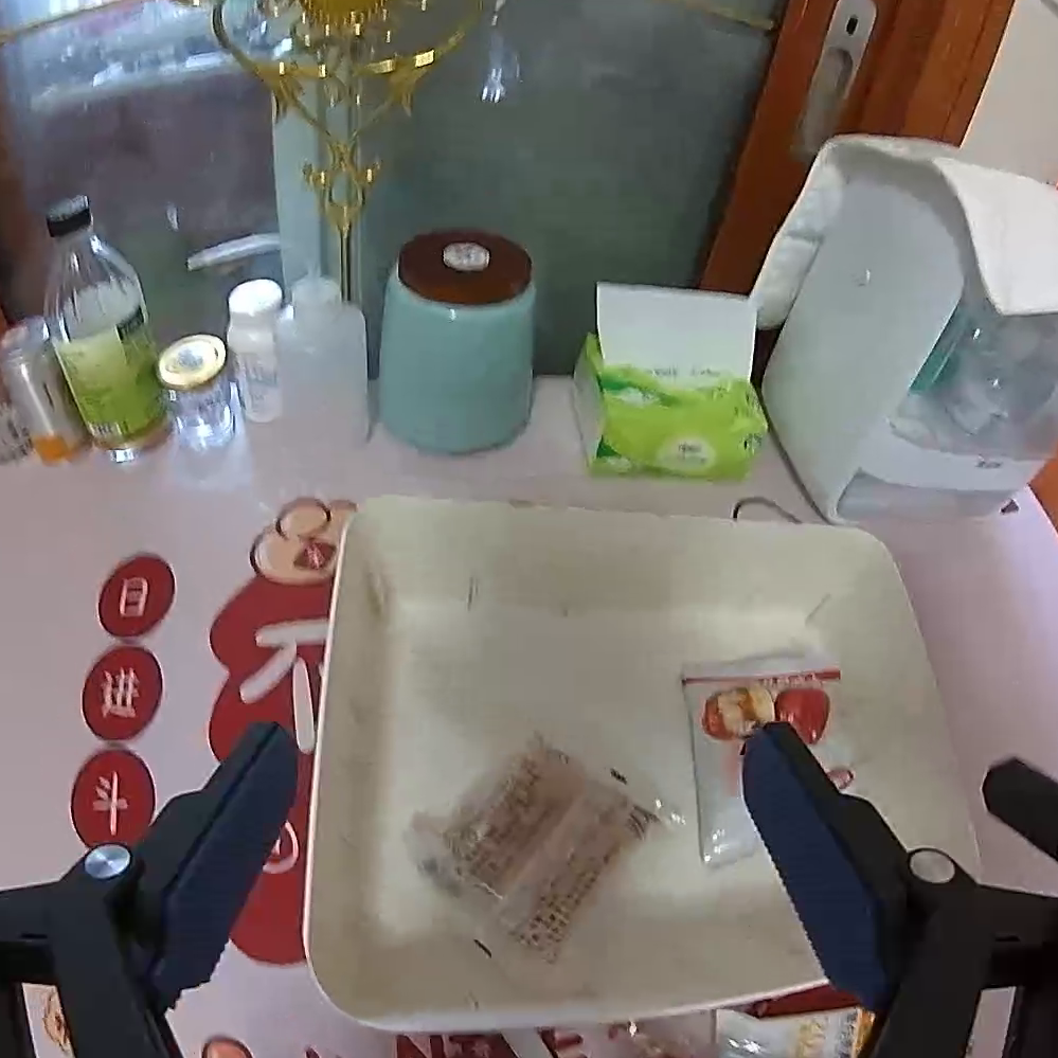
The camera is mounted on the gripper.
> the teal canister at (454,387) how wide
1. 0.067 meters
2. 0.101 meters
2
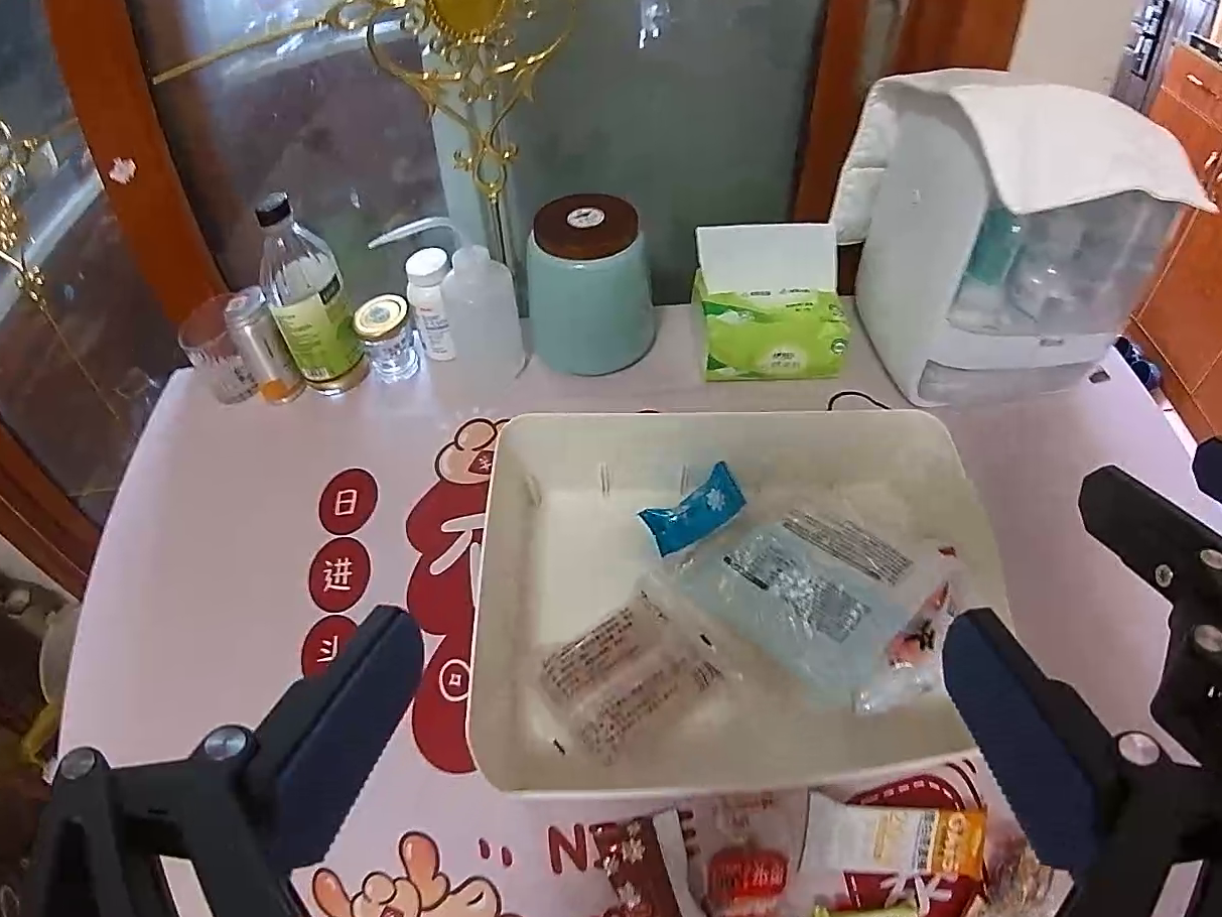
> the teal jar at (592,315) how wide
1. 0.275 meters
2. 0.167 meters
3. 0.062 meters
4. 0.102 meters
4
